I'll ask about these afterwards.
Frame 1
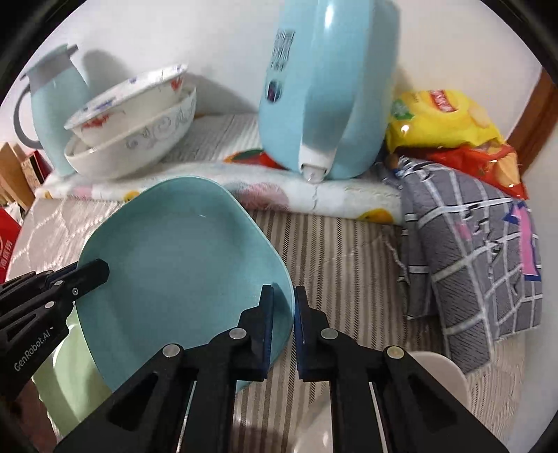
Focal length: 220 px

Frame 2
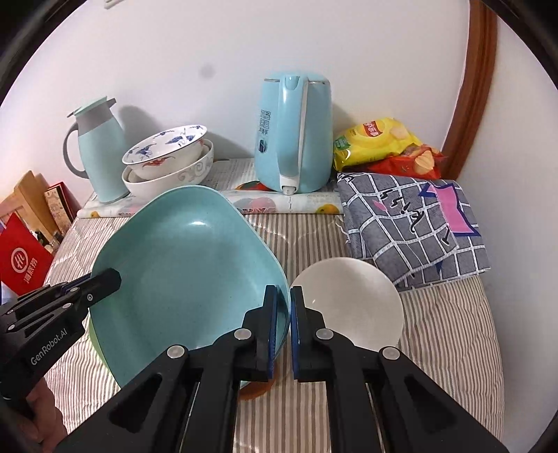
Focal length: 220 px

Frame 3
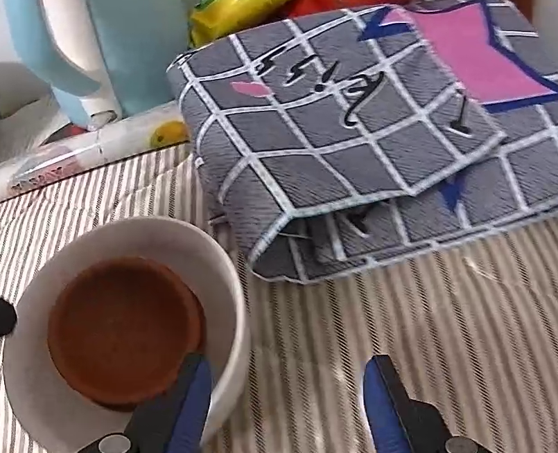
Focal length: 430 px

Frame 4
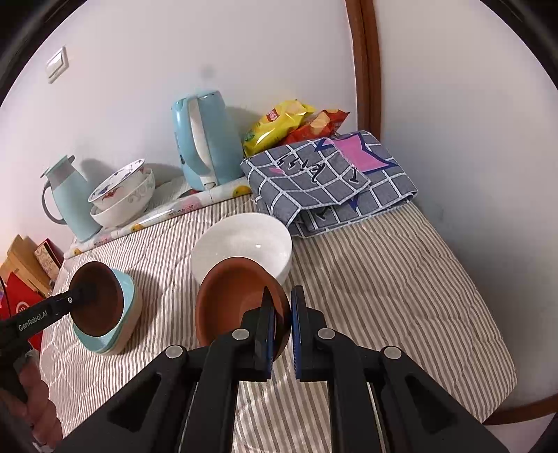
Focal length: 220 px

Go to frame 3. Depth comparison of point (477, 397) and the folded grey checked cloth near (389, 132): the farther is the folded grey checked cloth near (389, 132).
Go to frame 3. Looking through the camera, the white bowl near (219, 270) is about 0.181 m away.
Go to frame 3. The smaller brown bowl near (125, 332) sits 0.179 m from the camera.
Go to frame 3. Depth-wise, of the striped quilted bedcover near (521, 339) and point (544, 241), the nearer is the striped quilted bedcover near (521, 339).
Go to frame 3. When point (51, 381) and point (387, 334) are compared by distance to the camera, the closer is point (51, 381).
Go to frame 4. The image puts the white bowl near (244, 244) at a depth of 0.281 m.
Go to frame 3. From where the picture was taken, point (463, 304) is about 0.207 m away.
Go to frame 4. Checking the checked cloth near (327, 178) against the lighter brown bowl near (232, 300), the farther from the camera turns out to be the checked cloth.
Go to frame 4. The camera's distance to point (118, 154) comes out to 0.426 m.
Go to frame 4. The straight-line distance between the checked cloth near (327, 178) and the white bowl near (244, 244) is 0.176 m.
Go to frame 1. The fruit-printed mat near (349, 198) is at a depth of 0.178 m.
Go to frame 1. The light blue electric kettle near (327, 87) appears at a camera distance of 0.090 m.
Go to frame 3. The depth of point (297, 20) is 0.269 m.
